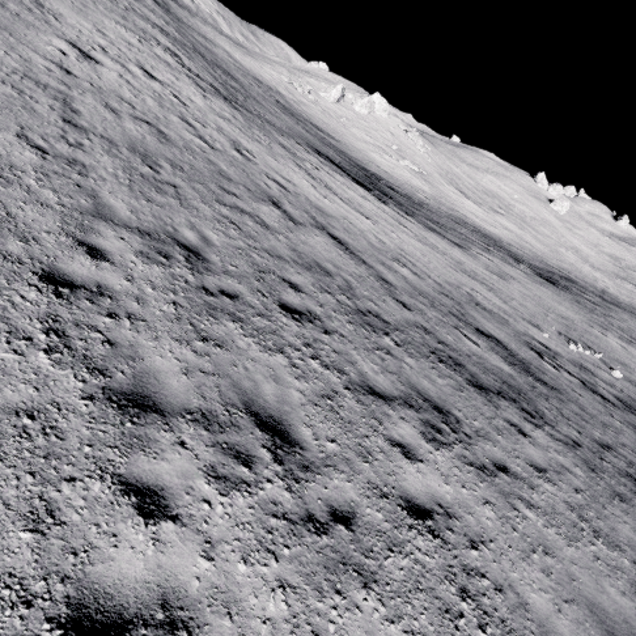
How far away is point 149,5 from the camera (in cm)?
3122

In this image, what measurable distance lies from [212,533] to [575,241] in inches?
3240

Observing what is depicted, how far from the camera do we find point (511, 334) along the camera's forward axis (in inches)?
620

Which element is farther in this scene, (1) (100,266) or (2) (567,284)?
(2) (567,284)

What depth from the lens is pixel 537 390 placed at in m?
12.4

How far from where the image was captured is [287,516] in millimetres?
4765

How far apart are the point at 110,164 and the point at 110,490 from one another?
7636 millimetres

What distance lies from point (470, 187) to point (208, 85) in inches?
1876

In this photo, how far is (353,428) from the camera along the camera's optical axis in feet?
21.6

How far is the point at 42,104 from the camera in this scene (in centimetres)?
934

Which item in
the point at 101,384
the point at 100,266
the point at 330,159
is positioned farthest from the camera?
the point at 330,159

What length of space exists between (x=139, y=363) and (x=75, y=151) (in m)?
6.08

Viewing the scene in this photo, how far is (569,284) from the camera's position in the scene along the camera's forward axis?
40.6 meters

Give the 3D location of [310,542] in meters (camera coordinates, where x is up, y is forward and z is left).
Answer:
(-2.40, 4.68, 0.10)

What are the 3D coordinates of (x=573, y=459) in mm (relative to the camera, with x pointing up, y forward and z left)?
(-3110, 9973, -5648)

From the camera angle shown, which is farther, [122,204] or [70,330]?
[122,204]

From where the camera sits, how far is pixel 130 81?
1437cm

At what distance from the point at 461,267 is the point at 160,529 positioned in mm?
19730

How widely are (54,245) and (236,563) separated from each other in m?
5.05

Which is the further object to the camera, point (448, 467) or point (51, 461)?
point (448, 467)

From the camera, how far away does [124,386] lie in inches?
191

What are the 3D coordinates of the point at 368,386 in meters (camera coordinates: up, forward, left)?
(-1.20, 7.71, -0.88)

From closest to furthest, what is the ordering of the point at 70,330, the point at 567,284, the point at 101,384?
1. the point at 101,384
2. the point at 70,330
3. the point at 567,284
